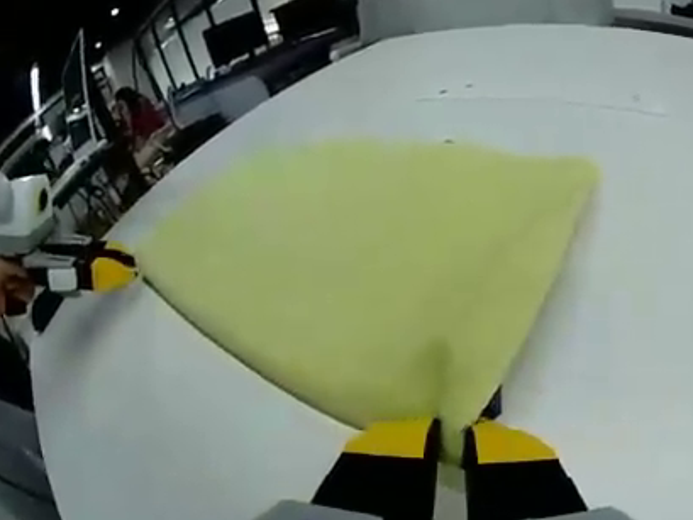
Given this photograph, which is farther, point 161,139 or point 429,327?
point 161,139

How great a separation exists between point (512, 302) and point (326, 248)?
11.7cm

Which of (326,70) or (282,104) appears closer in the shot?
(282,104)

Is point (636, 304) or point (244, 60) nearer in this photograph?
point (636, 304)

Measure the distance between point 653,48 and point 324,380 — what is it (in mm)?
737

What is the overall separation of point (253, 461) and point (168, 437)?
0.226 feet

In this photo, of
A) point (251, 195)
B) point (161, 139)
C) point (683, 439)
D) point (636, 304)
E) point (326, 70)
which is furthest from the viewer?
point (161, 139)

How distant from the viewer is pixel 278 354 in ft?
0.565

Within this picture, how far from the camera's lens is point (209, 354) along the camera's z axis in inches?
8.22

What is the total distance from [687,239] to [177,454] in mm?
310

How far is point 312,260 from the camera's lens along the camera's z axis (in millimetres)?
215

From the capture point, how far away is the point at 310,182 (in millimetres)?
295

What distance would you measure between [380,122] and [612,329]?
331 millimetres

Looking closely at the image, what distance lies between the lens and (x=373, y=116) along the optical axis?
16.03 inches

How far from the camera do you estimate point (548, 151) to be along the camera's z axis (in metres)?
0.234

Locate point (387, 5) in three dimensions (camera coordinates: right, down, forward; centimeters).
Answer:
(15.0, -163.7, 189.1)

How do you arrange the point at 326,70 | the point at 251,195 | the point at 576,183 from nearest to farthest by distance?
1. the point at 576,183
2. the point at 251,195
3. the point at 326,70

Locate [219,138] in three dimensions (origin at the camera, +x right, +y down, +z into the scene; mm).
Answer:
(-258, -228, 639)

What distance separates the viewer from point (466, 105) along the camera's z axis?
0.346 meters

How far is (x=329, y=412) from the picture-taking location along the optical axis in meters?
0.148

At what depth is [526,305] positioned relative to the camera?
13.4cm

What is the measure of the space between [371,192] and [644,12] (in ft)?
6.288

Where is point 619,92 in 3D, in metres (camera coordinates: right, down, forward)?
(0.286, -0.192, 0.276)
